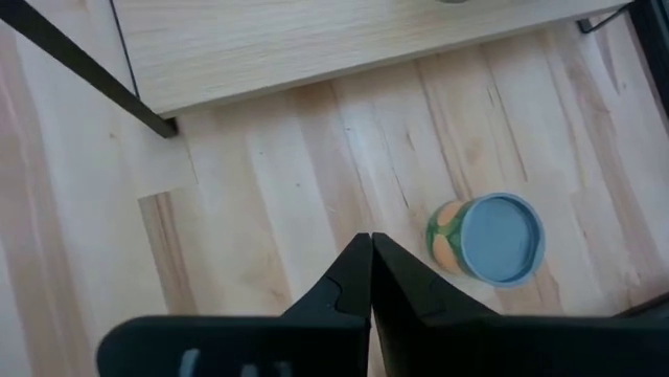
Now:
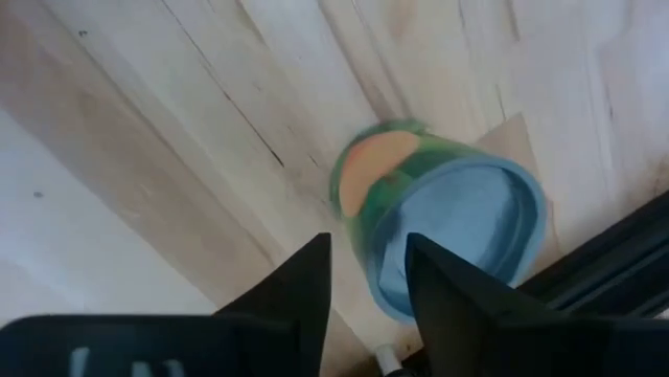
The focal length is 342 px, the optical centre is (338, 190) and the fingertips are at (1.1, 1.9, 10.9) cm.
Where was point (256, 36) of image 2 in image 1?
[411, 147]
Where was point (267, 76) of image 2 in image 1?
[411, 164]
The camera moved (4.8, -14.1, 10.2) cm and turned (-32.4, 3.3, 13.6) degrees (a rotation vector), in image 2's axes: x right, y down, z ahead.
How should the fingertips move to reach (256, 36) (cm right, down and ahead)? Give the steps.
In image 1: (411, 147)
Lens distortion: small
Without the rotation = (411, 147) rotated by (32.4, -3.3, -13.6) degrees = (366, -109)
Shift in y = -109 - 36 = -145 px
Pixels from centre = -109 - 190 = -299 px
Depth = (focal length * move down - pixels from centre * move ahead) / shift = (342 * (-14.1) - (-299) * 10.2) / (-145) = (-4822.2 - (-3049.8)) / (-145) = -1772.4 / (-145) = 12.2 cm
Right of the camera = (x - centre x) * depth / focal length = (256 - 338) * 12.2 / 342 = -2.9 cm
Down from the camera = (y - centre y) * depth / focal length = (36 - 190) * 12.2 / 342 = -5.5 cm
Offset = (right, down, depth) - fingertips = (-2.9, -5.5, 12.2) - (1.1, 1.9, 10.9) = (-4.0, -7.4, 1.3) cm
If I closed now, would that point be between the fingertips? no
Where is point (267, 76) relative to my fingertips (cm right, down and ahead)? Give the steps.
In image 1: (411, 164)
Lens distortion: small
Without the rotation = (411, 164) rotated by (32.4, -3.3, -13.6) degrees = (369, -82)
Shift in y = -82 - 76 = -158 px
Pixels from centre = -82 - 190 = -272 px
Depth = (focal length * move down - pixels from centre * move ahead) / shift = (342 * (-14.1) - (-272) * 10.2) / (-158) = (-4822.2 - (-2774.4)) / (-158) = -2047.8 / (-158) = 13.0 cm
Right of the camera = (x - centre x) * depth / focal length = (267 - 338) * 13.0 / 342 = -2.7 cm
Down from the camera = (y - centre y) * depth / focal length = (76 - 190) * 13.0 / 342 = -4.3 cm
Offset = (right, down, depth) - fingertips = (-2.7, -4.3, 13.0) - (1.1, 1.9, 10.9) = (-3.8, -6.2, 2.1) cm
If I closed now, would that point be between the fingertips? no
